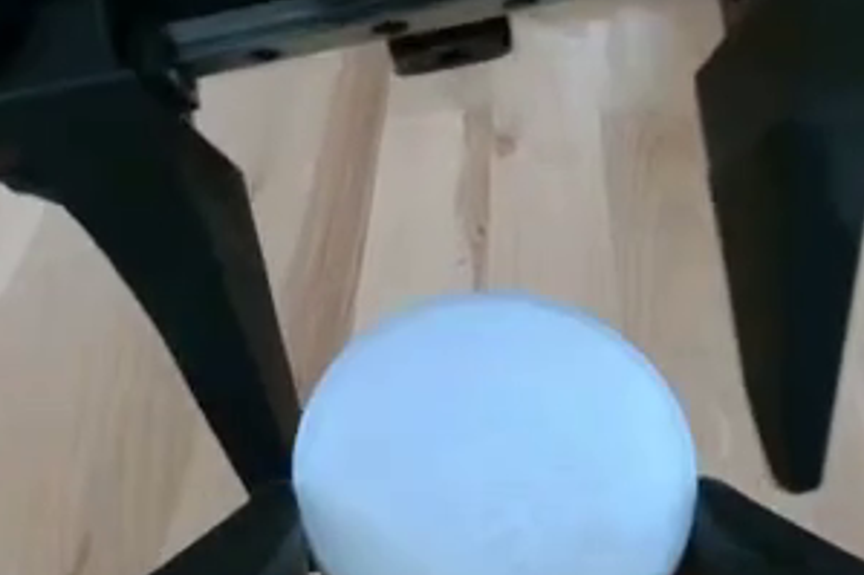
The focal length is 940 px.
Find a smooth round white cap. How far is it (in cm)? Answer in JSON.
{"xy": [495, 457], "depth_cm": 10.2}
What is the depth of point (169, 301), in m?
0.130
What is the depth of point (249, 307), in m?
0.140
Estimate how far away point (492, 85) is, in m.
0.430
